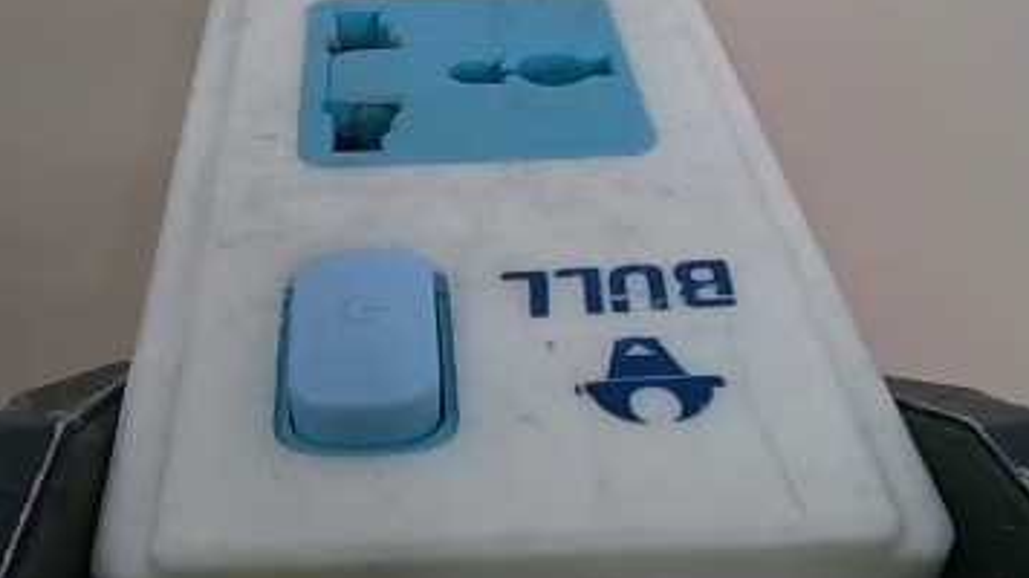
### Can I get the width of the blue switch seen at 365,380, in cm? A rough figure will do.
Around 1 cm

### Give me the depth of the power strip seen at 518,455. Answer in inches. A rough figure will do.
Around 3 in

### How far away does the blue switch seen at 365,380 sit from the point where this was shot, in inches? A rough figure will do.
Around 3 in

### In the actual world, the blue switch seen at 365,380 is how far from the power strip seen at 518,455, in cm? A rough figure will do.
Around 1 cm

